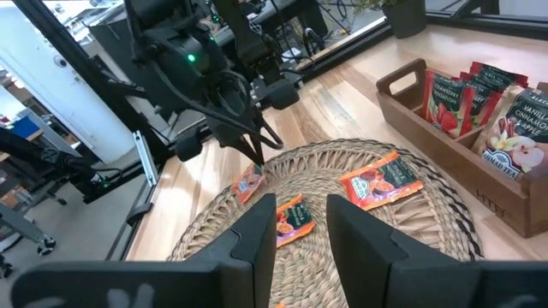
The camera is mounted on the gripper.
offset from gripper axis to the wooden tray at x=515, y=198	right 15.9 cm, down 4.1 cm
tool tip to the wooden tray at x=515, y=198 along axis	7.8 cm
